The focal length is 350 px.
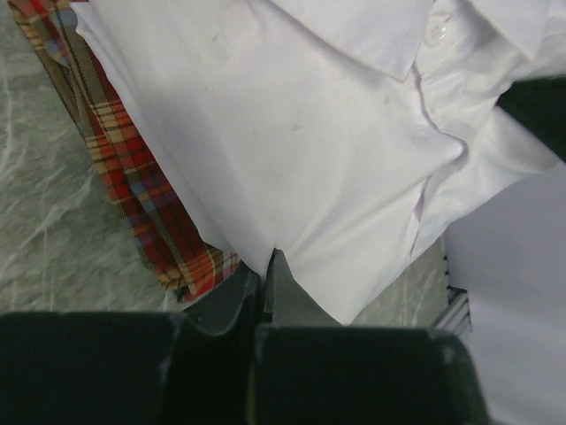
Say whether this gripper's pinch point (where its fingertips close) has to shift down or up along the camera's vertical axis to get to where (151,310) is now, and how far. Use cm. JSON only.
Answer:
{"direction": "down", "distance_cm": 5.4}

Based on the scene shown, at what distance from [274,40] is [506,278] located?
0.582 metres

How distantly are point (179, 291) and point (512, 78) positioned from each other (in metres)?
0.256

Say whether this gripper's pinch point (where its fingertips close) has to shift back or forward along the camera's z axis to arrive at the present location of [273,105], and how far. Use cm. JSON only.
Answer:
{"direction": "forward", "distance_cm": 2.8}

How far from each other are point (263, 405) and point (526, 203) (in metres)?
0.604

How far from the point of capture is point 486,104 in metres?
0.218

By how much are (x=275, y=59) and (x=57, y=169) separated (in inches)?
5.89

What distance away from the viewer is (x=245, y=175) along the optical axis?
0.169 metres

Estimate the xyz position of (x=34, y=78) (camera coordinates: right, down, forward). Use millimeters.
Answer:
(-146, -80, 202)

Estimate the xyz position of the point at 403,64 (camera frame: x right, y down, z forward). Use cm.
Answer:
(7.0, -8.6, 19.6)

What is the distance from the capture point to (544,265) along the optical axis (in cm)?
52.3

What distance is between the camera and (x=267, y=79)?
6.85 inches

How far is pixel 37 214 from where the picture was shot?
8.17 inches

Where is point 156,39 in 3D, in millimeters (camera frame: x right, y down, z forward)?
(-55, -76, 149)

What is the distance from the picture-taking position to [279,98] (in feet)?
0.586

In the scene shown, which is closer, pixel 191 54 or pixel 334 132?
pixel 191 54

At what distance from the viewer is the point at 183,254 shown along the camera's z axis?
0.231m

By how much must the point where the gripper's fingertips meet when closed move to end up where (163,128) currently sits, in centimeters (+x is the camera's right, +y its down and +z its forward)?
(-4.7, -5.6, 0.5)

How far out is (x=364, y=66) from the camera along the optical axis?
0.646 ft

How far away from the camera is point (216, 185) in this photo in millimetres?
158

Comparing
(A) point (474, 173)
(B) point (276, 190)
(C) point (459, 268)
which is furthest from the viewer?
(C) point (459, 268)

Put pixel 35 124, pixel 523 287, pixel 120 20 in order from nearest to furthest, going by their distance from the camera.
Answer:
pixel 120 20 < pixel 35 124 < pixel 523 287

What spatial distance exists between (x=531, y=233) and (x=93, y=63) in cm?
59.6

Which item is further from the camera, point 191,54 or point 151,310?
point 151,310

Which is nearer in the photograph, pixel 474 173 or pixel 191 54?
pixel 191 54

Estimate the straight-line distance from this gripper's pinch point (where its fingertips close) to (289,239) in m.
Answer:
0.035
